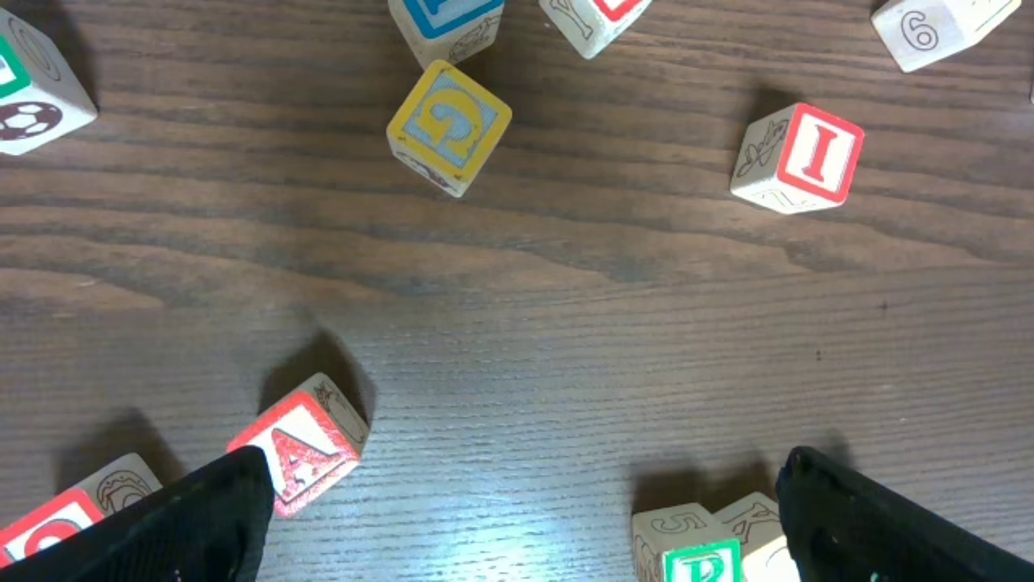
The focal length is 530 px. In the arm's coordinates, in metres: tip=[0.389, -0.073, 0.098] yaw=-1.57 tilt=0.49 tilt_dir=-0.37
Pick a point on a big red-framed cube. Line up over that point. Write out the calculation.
Big red-framed cube: at (70, 511)
Spot straight below the gripper: (465, 379)
Error right in the picture ≈ -0.117 m
Error up in the picture ≈ -0.031 m
Picture right, in the arm's axes = (cos(yaw), sin(yaw)) = (cos(-1.57), sin(-1.57)) = (0.001, -1.000)
Picture up, in the arm's axes = (-sin(yaw), cos(yaw)) = (1.000, 0.001)
Move = error right × picture right + error up × picture up = -0.117 × (0.001, -1.000) + (-0.031) × (1.000, 0.001) = (-0.031, 0.117) m
Target = tip + move = (0.389, -0.073) + (-0.031, 0.117) = (0.358, 0.044) m
Distance to move = √((-0.031)² + 0.117²) = 0.121 m
Lined up already (within 0.02 m)? 0.121 ≥ 0.02, so no
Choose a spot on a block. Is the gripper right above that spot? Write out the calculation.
Block: at (449, 122)
Spot straight below the gripper: (465, 379)
Error right in the picture ≈ -0.009 m
Error up in the picture ≈ 0.087 m
Picture right, in the arm's axes = (cos(yaw), sin(yaw)) = (cos(-1.57), sin(-1.57)) = (0.001, -1.000)
Picture up, in the arm's axes = (-sin(yaw), cos(yaw)) = (1.000, 0.001)
Move = error right × picture right + error up × picture up = -0.009 × (0.001, -1.000) + 0.087 × (1.000, 0.001) = (0.087, 0.009) m
Target = tip + move = (0.389, -0.073) + (0.087, 0.009) = (0.476, -0.064) m
Distance to move = √(0.087² + 0.009²) = 0.087 m
Lined up (within 0.02 m)? 0.087 ≥ 0.02, so no
